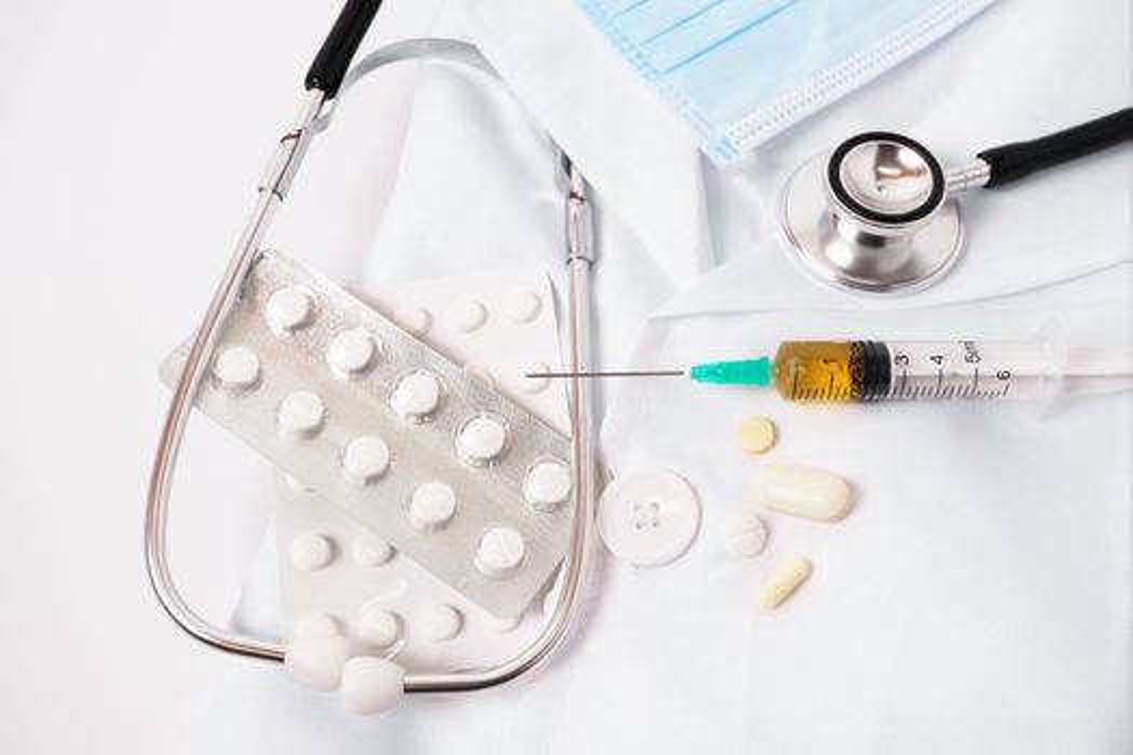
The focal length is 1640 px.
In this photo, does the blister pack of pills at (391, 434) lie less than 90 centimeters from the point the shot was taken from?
Yes.
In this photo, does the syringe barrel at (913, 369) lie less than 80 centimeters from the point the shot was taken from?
Yes.
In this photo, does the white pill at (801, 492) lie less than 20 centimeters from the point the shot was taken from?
No.
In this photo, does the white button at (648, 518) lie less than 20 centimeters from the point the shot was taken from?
No.
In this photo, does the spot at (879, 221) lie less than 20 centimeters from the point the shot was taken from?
No.
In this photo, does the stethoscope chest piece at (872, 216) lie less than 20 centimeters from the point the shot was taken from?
No.
